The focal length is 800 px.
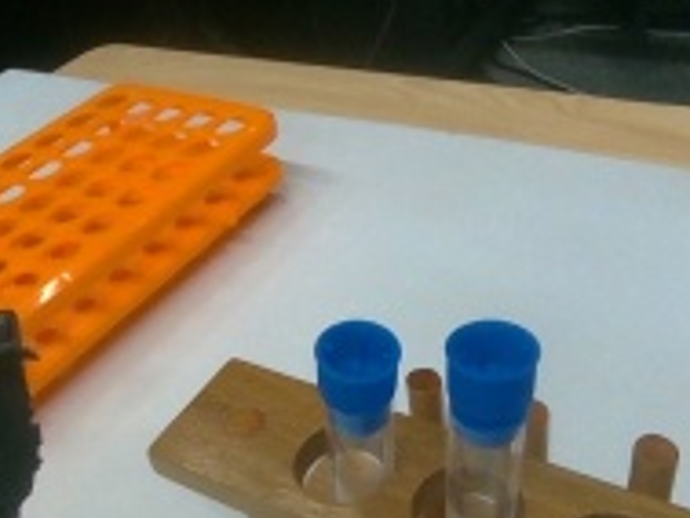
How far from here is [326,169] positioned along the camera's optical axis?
1.453ft

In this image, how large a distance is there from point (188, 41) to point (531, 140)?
4.440 ft

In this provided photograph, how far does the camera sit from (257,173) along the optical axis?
1.339ft

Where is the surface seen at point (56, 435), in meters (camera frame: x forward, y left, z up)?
(0.312, 0.116, -0.071)

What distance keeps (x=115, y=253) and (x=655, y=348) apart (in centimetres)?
21.9

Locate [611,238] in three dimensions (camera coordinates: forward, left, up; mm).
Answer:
(356, -118, 9)

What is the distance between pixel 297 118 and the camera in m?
0.496

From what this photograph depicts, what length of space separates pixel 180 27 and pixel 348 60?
35.9 cm

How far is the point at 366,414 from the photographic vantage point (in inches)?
5.91

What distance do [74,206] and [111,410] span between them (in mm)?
99

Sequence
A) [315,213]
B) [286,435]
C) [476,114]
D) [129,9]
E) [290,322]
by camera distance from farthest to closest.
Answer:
[129,9] > [476,114] > [315,213] > [290,322] > [286,435]

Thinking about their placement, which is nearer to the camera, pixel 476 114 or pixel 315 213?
pixel 315 213

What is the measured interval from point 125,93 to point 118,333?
0.517ft

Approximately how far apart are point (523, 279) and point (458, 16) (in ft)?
5.162

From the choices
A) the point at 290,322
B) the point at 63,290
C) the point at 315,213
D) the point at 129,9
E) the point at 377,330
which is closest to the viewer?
the point at 377,330

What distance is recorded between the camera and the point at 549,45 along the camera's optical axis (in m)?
1.975

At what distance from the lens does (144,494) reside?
0.282m

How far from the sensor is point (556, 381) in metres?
0.294

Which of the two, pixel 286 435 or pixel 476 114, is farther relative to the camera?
pixel 476 114

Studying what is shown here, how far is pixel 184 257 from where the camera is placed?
36.9 cm

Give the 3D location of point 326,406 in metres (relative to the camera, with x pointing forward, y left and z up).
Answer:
(0.155, 0.004, -0.029)

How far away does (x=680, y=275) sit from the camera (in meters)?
0.330

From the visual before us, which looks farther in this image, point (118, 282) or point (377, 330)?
point (118, 282)
